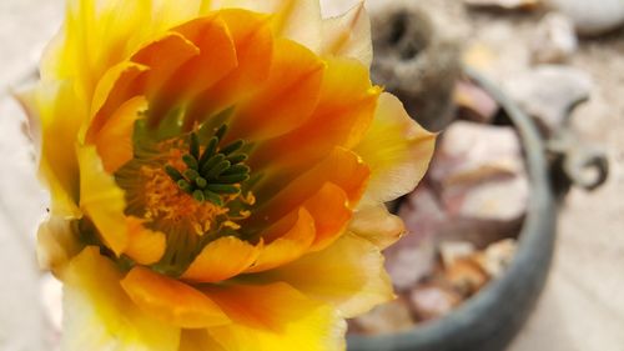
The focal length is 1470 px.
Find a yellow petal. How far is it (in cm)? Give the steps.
Position in the image: (56, 143)
Edge pixels: (49, 83), (66, 217)
Apparent size = sqrt((66 - 49)**2 + (217 - 83)**2) = 135 px
Real size ~ 2.3 cm
Distance = focal length * real size / apparent size = 1470 * 2.3 / 135 = 25.0 cm
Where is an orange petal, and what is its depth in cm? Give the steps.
Position in the image: (321, 126)
Edge pixels: (256, 190), (368, 78)
Apparent size = sqrt((368 - 256)**2 + (190 - 78)**2) = 158 px
Real size ~ 2.9 cm
Distance = focal length * real size / apparent size = 1470 * 2.9 / 158 = 27.0 cm
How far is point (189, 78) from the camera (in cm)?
28.1
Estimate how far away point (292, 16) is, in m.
0.271
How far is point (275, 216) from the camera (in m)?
0.294
